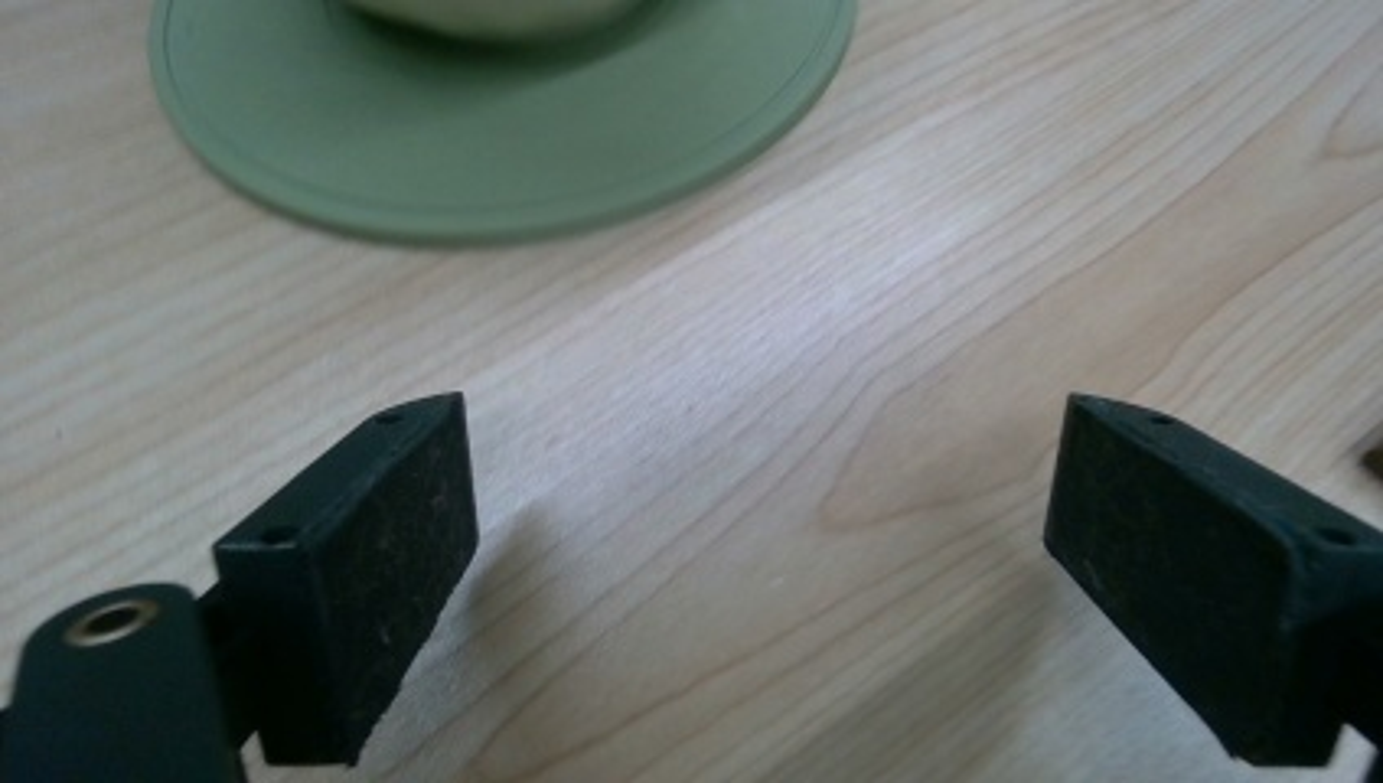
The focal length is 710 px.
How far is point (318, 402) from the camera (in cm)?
11.6
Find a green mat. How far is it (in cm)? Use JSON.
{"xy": [494, 112], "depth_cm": 14.0}
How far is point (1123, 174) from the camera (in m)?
0.136
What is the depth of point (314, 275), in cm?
12.8
